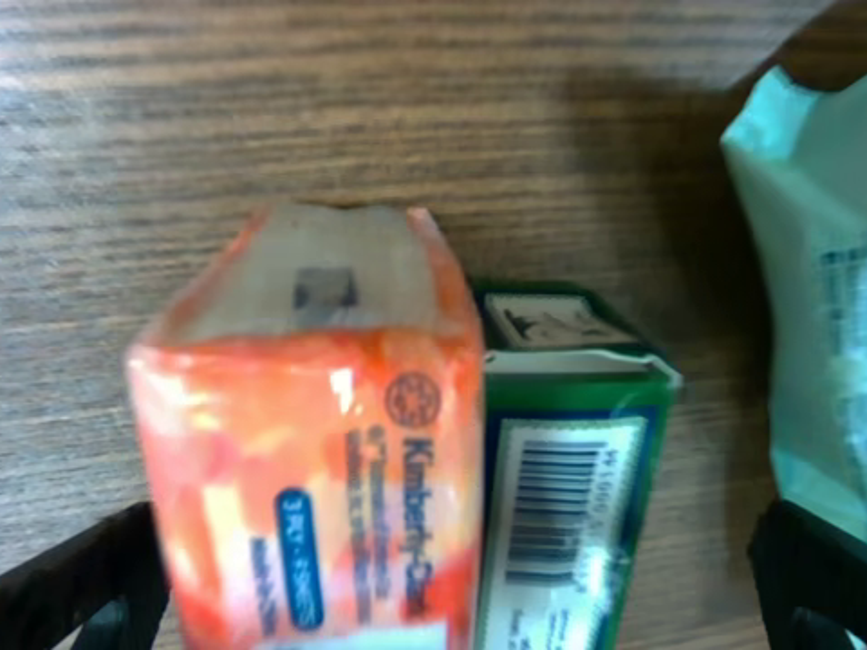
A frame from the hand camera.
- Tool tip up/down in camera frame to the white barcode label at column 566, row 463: up
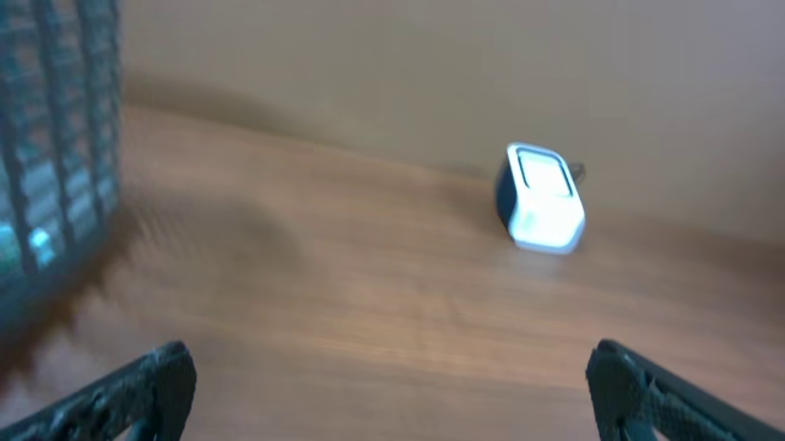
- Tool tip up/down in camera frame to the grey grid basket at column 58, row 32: up
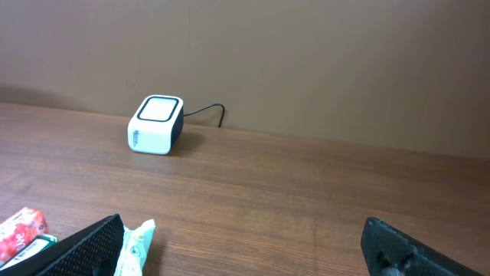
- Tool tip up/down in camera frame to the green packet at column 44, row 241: down
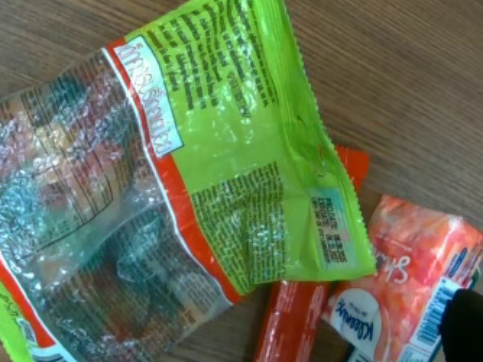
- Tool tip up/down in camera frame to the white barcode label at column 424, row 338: down
